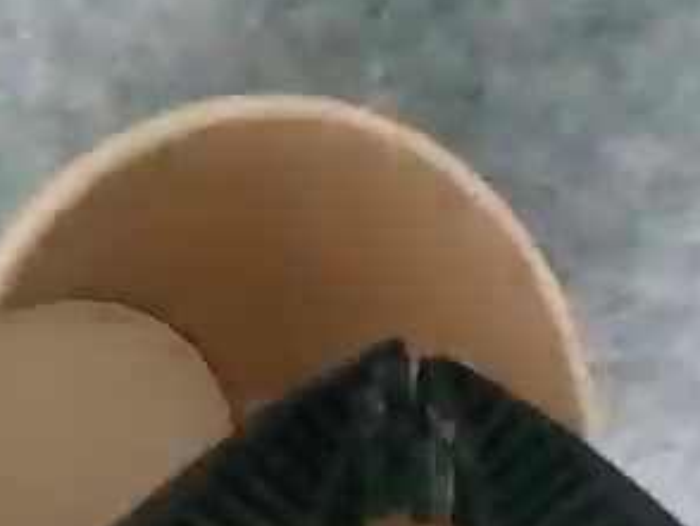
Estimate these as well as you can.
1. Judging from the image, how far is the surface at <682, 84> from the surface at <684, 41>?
about 7 millimetres
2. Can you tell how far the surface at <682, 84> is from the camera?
about 146 millimetres
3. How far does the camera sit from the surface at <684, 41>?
about 142 millimetres
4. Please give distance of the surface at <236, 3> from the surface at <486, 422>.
about 73 millimetres
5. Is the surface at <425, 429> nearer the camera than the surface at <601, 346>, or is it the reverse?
the surface at <425, 429>
